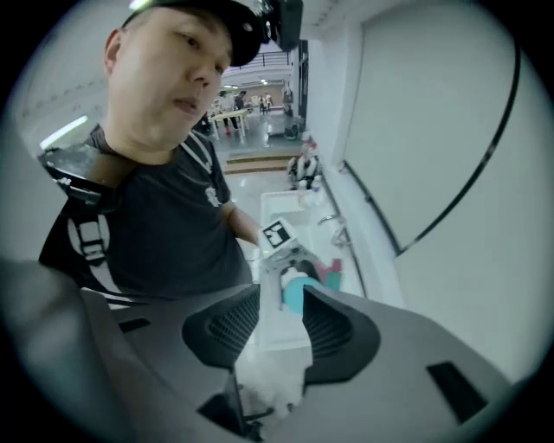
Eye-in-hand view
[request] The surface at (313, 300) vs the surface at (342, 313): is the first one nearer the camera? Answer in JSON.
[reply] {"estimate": false}
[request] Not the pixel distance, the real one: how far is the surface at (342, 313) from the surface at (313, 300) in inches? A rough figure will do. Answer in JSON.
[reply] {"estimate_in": 1}
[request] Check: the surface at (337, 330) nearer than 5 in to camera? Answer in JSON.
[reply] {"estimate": true}
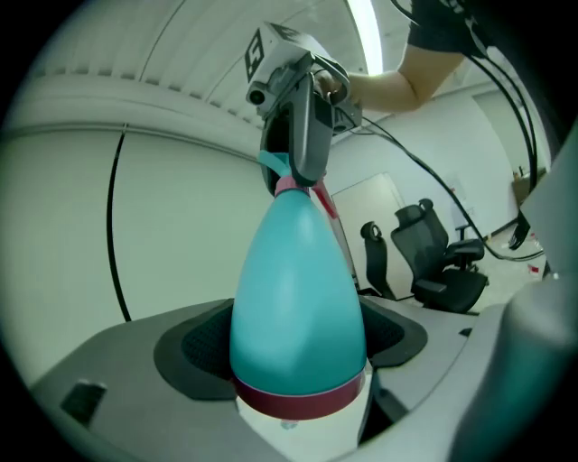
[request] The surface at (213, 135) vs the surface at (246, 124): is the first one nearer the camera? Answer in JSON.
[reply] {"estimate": true}
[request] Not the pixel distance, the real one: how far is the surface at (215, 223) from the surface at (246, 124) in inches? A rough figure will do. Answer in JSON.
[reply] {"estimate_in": 55}
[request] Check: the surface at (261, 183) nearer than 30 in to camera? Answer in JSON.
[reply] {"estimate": false}
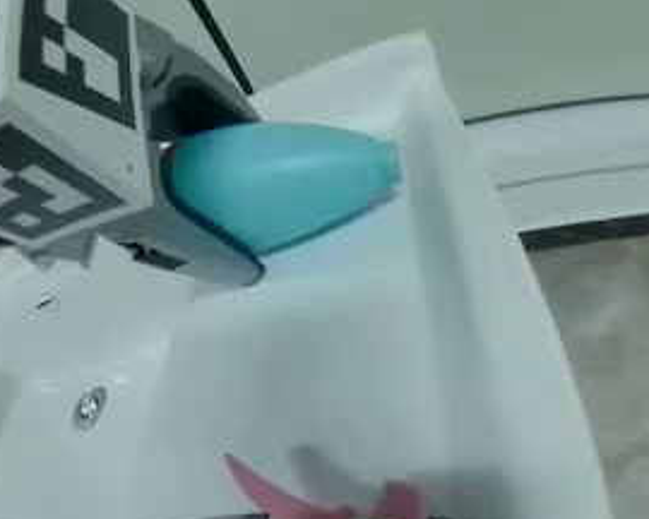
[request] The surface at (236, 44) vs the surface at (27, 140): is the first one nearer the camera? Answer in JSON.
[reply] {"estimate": false}
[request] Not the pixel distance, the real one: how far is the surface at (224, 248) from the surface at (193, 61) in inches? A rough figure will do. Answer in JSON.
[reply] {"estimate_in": 4}
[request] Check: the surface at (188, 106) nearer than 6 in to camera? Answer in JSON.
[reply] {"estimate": false}
